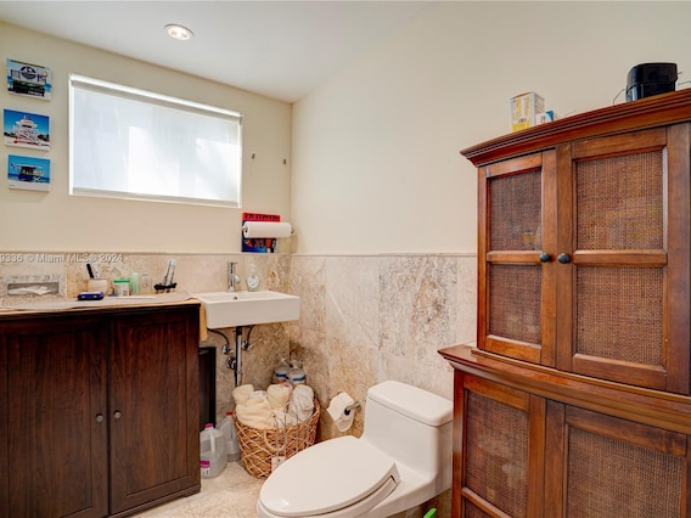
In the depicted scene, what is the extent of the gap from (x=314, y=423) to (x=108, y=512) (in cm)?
115

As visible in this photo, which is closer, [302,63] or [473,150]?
[473,150]

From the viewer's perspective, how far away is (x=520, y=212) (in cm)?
115

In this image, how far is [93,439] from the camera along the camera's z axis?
1875 mm

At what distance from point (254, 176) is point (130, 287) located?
118 centimetres

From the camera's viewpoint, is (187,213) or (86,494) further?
(187,213)

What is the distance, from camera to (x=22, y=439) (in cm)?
173

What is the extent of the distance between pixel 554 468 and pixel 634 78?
41.4 inches

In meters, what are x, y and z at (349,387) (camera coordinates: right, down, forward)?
(0.03, 0.81, 2.32)

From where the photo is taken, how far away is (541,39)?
1.41m

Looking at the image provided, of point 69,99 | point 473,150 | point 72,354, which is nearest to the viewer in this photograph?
point 473,150

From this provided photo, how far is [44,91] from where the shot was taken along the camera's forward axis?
219 cm

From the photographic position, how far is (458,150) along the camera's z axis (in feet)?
5.60

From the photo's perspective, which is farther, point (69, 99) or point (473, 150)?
point (69, 99)

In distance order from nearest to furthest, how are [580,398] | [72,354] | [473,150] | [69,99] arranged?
[580,398], [473,150], [72,354], [69,99]

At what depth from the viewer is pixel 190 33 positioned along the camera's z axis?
83.6 inches

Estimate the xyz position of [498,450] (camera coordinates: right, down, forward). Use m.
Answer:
(0.49, 0.61, 1.15)

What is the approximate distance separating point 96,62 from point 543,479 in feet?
10.2

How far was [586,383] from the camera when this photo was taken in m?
0.94

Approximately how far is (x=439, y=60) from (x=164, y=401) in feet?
7.58

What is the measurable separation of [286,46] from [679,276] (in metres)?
2.24

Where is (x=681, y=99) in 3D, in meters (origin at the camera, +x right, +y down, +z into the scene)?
(0.74, -0.35, 0.79)

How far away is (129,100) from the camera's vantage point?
2485 millimetres
